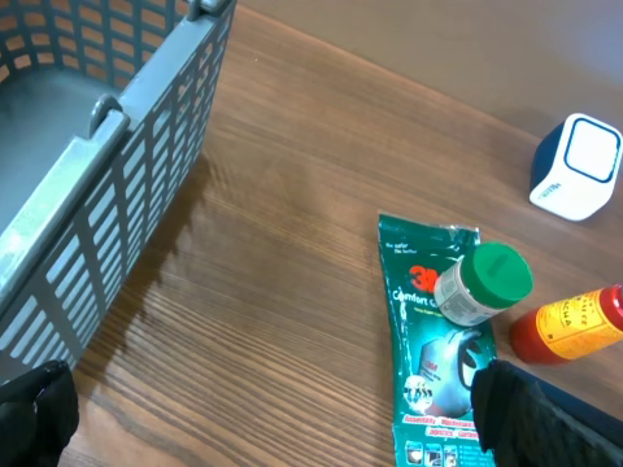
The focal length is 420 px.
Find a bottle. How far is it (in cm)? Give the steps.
Position in the image: (578, 324)
Endpoints: (596, 291), (612, 343)
Size in pixels = sqrt((612 - 596)**2 + (343 - 291)**2) = 54 px
Actual size ~ 5.0 cm
Distance = focal length * actual size / size in pixels = 420 * 5.0 / 54 = 38.9 cm
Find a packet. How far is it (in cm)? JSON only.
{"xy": [441, 349], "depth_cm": 44.9}
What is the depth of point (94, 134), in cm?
19.9
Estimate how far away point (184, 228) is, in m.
0.472
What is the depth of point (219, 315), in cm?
43.2
